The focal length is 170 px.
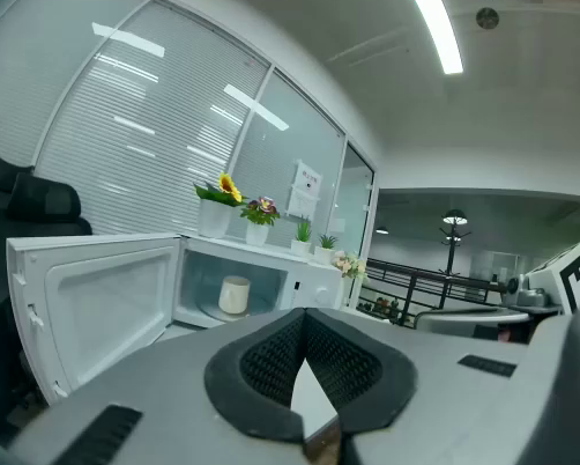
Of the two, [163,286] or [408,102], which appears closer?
[163,286]

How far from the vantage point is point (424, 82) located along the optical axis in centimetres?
140.6

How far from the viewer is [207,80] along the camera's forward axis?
0.85m

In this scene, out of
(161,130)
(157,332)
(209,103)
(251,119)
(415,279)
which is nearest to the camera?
(157,332)

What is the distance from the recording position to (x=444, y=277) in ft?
4.55

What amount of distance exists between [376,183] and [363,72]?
157.7 cm

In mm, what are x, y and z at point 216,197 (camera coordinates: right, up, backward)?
(-200, 94, -453)

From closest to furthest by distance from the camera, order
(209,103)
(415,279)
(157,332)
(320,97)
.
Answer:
(157,332)
(209,103)
(320,97)
(415,279)

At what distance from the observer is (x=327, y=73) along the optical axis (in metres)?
1.53

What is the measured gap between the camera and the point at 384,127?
240.3 cm

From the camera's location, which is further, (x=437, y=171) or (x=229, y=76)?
(x=437, y=171)

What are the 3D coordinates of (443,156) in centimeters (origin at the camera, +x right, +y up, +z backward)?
(208.1, 102.2, -175.1)

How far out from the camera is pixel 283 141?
128.7 centimetres

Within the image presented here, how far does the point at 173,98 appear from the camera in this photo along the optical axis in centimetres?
76.5

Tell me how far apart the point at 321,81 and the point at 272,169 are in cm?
127.0

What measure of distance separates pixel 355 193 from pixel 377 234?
2.37 metres

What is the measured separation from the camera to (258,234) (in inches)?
20.74

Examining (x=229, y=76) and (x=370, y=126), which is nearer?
(x=229, y=76)

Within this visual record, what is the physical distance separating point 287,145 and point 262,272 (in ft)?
3.50

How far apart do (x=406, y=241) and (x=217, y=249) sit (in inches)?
162.32

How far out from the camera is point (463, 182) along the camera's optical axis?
1.52m

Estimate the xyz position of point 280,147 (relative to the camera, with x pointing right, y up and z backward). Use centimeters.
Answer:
(-8.3, 66.3, -127.3)

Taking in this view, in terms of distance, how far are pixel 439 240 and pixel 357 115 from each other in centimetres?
297.9
